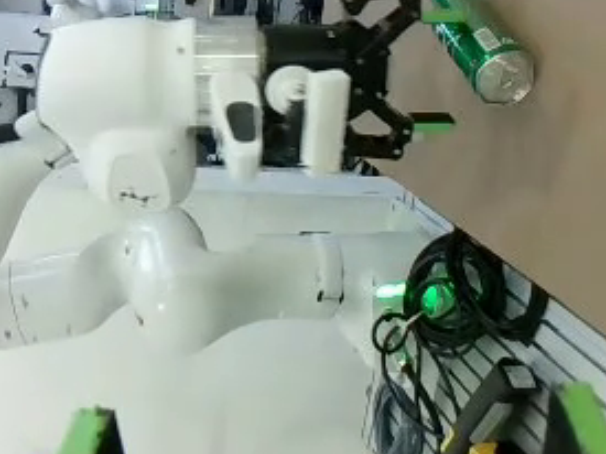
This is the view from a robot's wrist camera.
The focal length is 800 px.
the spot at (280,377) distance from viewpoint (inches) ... 84.3
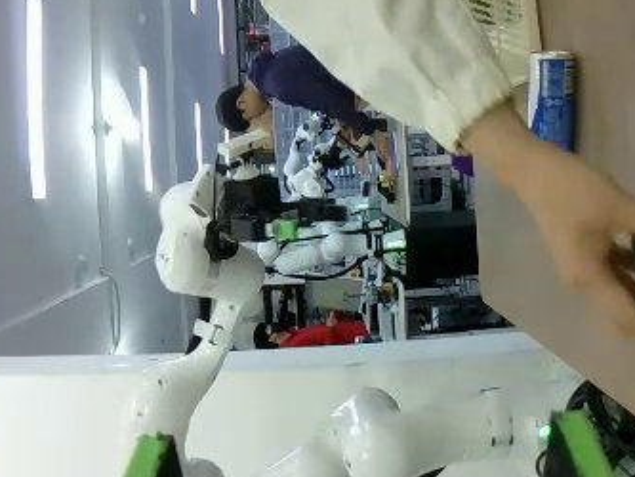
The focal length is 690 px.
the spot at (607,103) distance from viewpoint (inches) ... 25.5
